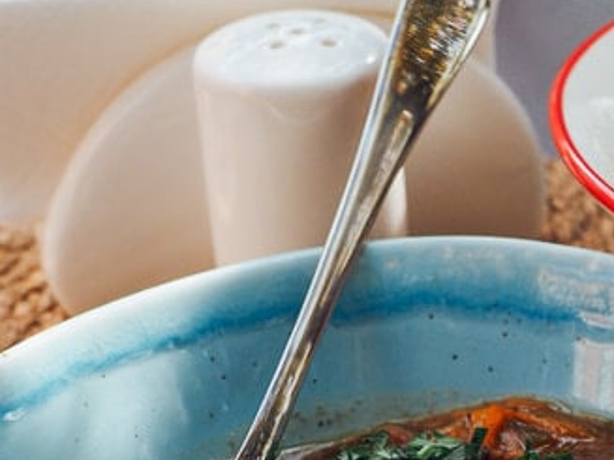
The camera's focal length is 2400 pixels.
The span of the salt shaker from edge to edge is 0.051 m.
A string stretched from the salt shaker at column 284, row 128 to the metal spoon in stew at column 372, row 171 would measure 0.025 m.
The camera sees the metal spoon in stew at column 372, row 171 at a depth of 0.476 m.
